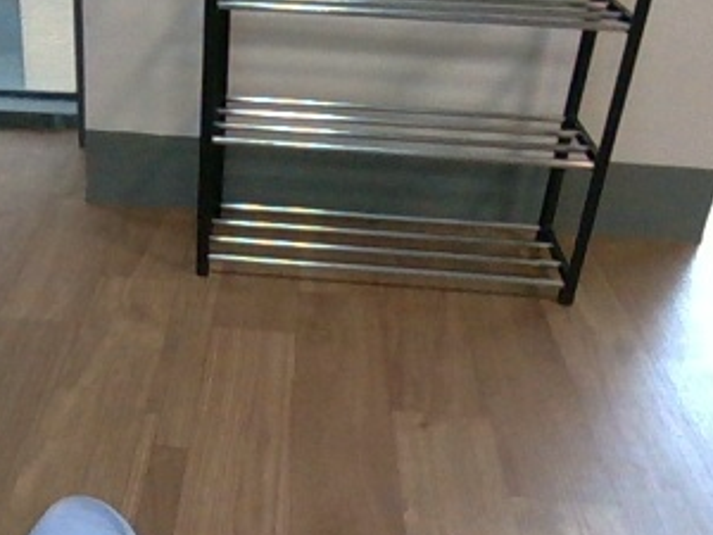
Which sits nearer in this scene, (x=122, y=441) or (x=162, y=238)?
(x=122, y=441)

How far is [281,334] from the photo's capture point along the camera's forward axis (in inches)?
46.05

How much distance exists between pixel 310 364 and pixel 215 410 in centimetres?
14.9

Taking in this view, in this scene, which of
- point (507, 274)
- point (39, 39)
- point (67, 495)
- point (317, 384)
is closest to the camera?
point (67, 495)

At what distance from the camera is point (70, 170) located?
1607 millimetres

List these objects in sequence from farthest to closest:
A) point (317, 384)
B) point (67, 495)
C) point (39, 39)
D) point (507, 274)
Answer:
point (39, 39)
point (507, 274)
point (317, 384)
point (67, 495)

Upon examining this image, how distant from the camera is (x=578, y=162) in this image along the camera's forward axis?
1.315 meters

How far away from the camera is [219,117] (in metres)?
1.288

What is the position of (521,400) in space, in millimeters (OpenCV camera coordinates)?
(179, 148, 1079)

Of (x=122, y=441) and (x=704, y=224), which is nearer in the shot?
(x=122, y=441)

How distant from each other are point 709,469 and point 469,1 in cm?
62.8

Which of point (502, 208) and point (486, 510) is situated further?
point (502, 208)

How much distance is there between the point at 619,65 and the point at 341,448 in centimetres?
61.7

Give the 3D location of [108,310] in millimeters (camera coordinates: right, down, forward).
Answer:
(-312, 53, 1171)

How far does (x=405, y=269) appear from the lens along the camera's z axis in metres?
1.333

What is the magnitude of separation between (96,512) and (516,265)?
2.608ft

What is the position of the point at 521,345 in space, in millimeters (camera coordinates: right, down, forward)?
(197, 98, 1199)

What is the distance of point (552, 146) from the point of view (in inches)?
54.47

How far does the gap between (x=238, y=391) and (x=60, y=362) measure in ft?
0.685

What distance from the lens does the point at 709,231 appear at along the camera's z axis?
62.81 inches

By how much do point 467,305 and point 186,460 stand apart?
50.7cm

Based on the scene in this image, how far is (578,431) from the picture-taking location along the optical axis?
1.036 m

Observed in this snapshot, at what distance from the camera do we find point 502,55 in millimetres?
1366
